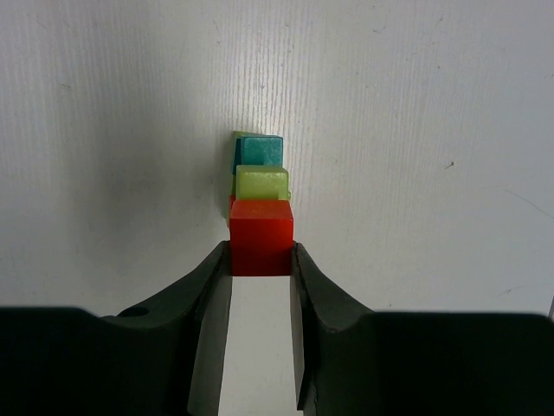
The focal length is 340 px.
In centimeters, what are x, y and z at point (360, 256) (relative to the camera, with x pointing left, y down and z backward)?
(-8.0, 4.1, -32.7)

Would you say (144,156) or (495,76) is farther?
(495,76)

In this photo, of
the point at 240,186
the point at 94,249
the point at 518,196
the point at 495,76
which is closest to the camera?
the point at 240,186

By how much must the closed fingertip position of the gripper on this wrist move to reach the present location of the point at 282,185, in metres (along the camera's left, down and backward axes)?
(-0.009, -0.030, -0.015)

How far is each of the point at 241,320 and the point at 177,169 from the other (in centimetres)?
15.1

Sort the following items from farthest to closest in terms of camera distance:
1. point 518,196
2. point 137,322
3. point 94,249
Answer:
1. point 518,196
2. point 94,249
3. point 137,322

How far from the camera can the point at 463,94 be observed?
304 mm

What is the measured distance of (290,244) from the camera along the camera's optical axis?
13.7 centimetres

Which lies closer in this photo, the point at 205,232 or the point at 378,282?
the point at 205,232

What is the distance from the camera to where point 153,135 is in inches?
10.28

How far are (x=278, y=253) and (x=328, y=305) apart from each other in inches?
2.30

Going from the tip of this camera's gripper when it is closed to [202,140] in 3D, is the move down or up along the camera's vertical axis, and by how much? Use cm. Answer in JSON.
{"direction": "up", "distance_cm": 7.4}

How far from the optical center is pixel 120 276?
285mm

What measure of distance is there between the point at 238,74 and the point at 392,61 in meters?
0.130

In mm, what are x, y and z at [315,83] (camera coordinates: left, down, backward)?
(-31, -105, -275)

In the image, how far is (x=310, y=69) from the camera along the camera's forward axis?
27.2 cm

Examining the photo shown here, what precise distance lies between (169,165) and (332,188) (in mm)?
140

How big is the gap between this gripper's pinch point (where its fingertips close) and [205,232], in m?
0.151

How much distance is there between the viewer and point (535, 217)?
0.358 meters

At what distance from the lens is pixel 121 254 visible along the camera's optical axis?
280 mm

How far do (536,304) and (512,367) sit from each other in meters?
0.469

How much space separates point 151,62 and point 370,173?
200 millimetres

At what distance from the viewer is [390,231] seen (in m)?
0.327

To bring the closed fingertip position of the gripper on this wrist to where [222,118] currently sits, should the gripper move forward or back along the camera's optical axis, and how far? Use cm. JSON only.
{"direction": "forward", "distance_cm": 11.8}

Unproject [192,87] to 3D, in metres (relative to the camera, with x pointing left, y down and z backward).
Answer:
(0.065, -0.095, -0.258)

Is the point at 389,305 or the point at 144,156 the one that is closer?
the point at 144,156

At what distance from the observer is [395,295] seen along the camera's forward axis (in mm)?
348
